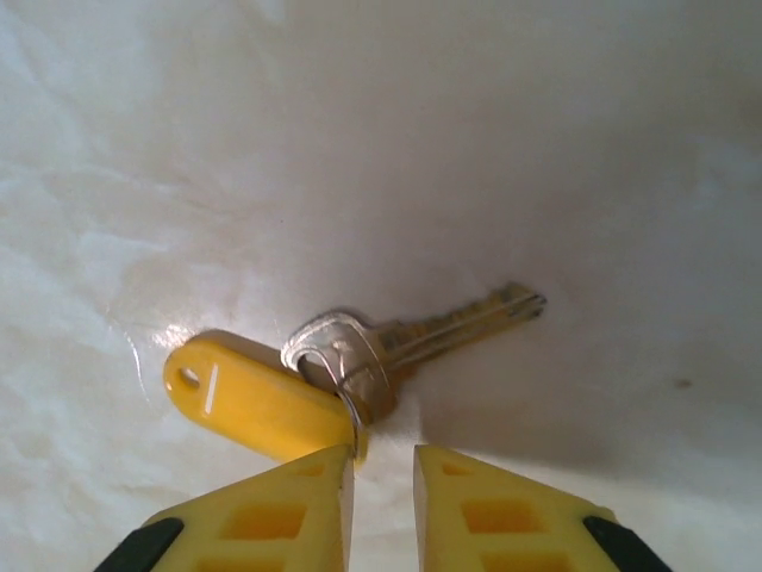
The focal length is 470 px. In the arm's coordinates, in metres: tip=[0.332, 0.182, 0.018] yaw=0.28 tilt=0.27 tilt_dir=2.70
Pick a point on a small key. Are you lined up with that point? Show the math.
Small key: at (366, 360)
Where the gripper would land: (392, 440)
Gap right in the picture ≈ -0.006 m
Gap up in the picture ≈ 0.019 m
Picture right, in the arm's axes = (cos(yaw), sin(yaw)) = (cos(0.28), sin(0.28)) = (0.961, 0.276)
Picture up, in the arm's axes = (-sin(yaw), cos(yaw)) = (-0.276, 0.961)
Move = gap right * picture right + gap up * picture up = -0.006 * (0.961, 0.276) + 0.019 * (-0.276, 0.961) = (-0.011, 0.017) m
Goal = tip + move = (0.332, 0.182) + (-0.011, 0.017) = (0.321, 0.199) m
Distance to move = sqrt((-0.011)^2 + 0.017^2) = 0.02025 m
Lined up (within 0.02 m)? 0.02025 >= 0.02, so no
